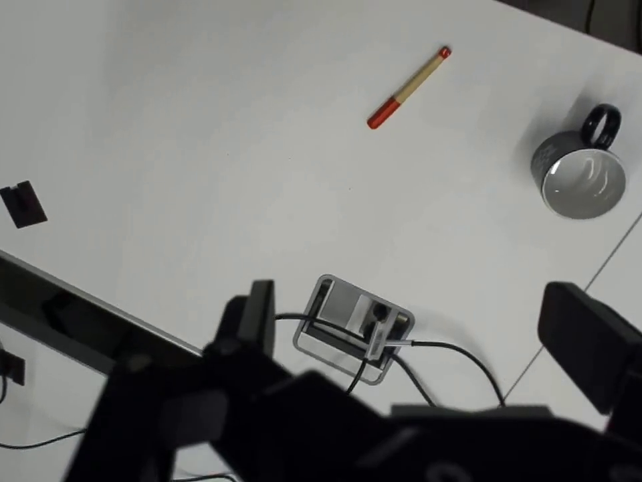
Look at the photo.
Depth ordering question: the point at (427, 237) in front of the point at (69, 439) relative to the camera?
Yep
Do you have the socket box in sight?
Yep
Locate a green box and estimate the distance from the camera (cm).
No green box in this image
